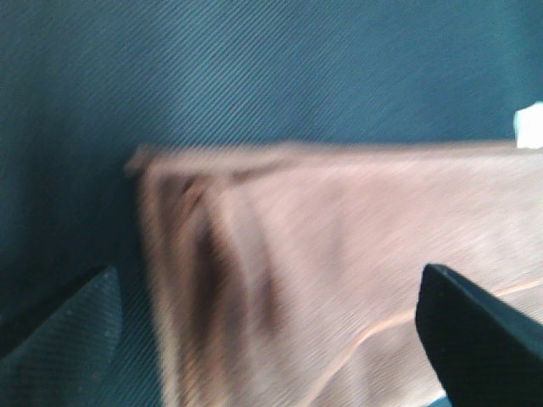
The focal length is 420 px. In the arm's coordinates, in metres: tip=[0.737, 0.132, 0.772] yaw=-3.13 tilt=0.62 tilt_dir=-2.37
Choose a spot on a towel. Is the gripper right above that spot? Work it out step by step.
Towel: at (289, 250)
Going straight down, the gripper lands at: (219, 274)
Gap right in the image ≈ 0.030 m
Gap up in the image ≈ 0.008 m
Image right, in the arm's axes = (cos(yaw), sin(yaw)) = (cos(-3.13), sin(-3.13)) = (-1.000, -0.012)
Image up, in the arm's axes = (-sin(yaw), cos(yaw)) = (0.012, -1.000)
Move = gap right × image right + gap up × image up = 0.030 × (-1.000, -0.012) + 0.008 × (0.012, -1.000) = (-0.030, -0.008) m
New position = tip + move = (0.737, 0.132) + (-0.030, -0.008) = (0.707, 0.124) m
Length of the move = √((-0.030)² + (-0.008)²) = 0.031 m
Lined up (within 0.02 m)? 0.031 ≥ 0.02, so no
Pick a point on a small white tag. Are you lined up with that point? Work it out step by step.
Small white tag: at (529, 119)
Going straight down, the gripper lands at: (219, 274)
Gap right in the image ≈ 0.208 m
Gap up in the image ≈ 0.083 m
Image right, in the arm's axes = (cos(yaw), sin(yaw)) = (cos(-3.13), sin(-3.13)) = (-1.000, -0.012)
Image up, in the arm's axes = (-sin(yaw), cos(yaw)) = (0.012, -1.000)
Move = gap right × image right + gap up × image up = 0.208 × (-1.000, -0.012) + 0.083 × (0.012, -1.000) = (-0.207, -0.085) m
New position = tip + move = (0.737, 0.132) + (-0.207, -0.085) = (0.530, 0.047) m
Length of the move = √((-0.207)² + (-0.085)²) = 0.224 m
Lined up (within 0.02 m)? 0.224 ≥ 0.02, so no
